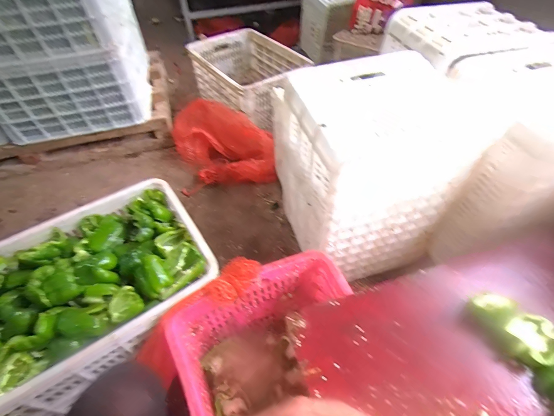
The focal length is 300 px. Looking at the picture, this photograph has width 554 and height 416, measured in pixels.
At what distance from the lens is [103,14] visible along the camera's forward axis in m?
1.03

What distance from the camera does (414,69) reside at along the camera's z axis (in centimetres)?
67.0

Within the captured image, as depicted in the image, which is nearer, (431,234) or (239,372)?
(239,372)

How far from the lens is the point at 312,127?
0.58 metres

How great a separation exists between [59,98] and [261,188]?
29.32 inches

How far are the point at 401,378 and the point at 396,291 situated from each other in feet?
0.47

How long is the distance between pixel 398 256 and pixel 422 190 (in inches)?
11.29

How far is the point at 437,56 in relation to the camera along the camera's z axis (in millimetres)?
705

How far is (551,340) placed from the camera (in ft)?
1.56

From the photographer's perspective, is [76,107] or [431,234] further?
[76,107]

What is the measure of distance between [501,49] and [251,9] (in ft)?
6.14

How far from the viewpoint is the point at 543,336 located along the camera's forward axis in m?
0.48

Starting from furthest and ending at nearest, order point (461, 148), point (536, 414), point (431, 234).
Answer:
point (431, 234) > point (461, 148) > point (536, 414)

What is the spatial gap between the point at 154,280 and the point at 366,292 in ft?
1.37

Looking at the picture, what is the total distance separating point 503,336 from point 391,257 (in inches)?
14.79

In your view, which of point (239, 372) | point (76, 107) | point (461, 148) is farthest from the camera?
point (76, 107)

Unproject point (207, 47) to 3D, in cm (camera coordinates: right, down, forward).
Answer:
(-33.3, -77.6, 146.1)

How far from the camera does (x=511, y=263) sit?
82.5 centimetres

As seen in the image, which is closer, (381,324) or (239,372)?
(381,324)

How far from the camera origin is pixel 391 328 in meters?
0.53

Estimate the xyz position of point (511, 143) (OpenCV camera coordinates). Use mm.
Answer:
(446, -122, 574)

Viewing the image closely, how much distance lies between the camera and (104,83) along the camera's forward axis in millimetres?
1127

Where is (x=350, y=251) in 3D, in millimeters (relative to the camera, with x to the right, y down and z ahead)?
(185, 109, 760)
